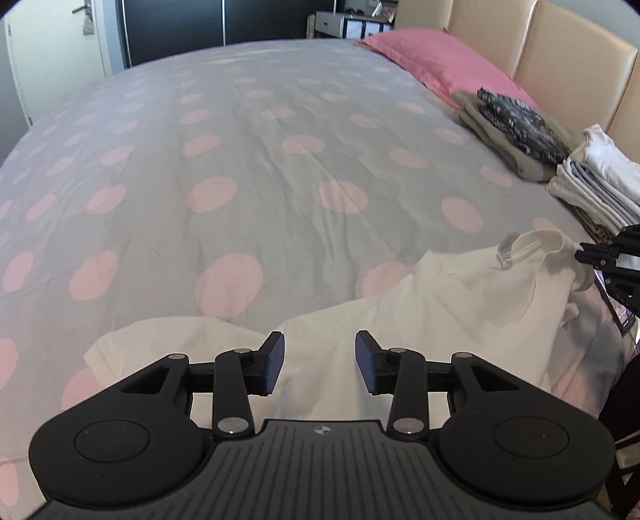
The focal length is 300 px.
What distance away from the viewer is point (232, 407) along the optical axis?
0.07m

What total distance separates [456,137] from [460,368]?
631 mm

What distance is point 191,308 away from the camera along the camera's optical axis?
0.865 feet

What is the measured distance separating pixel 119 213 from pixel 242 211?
7.11 inches

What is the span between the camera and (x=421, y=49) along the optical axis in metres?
0.87

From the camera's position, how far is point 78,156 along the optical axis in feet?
1.47

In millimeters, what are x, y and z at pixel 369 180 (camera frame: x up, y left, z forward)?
(127, -69, 416)

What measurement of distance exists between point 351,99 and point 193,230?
0.53 metres

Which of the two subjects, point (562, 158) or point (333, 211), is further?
point (562, 158)

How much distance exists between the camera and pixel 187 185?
380 mm

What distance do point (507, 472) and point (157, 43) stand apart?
259.8cm

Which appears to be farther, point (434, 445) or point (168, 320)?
point (168, 320)

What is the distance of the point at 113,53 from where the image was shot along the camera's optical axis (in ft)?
4.42

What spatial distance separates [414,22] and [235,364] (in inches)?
75.43

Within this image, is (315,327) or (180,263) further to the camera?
(180,263)

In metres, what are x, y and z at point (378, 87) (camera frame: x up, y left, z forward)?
(0.522, -0.164, 0.738)

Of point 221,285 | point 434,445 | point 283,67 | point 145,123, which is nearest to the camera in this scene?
point 434,445

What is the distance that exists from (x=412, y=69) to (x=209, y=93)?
74.7 centimetres

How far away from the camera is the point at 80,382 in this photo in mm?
199

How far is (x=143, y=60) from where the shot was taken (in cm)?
155.7

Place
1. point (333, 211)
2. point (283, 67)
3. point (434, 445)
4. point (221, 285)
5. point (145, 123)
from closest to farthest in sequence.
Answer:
1. point (434, 445)
2. point (221, 285)
3. point (333, 211)
4. point (145, 123)
5. point (283, 67)

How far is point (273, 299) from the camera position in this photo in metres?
0.28

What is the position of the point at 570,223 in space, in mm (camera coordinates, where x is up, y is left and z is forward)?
(88, -487, 428)
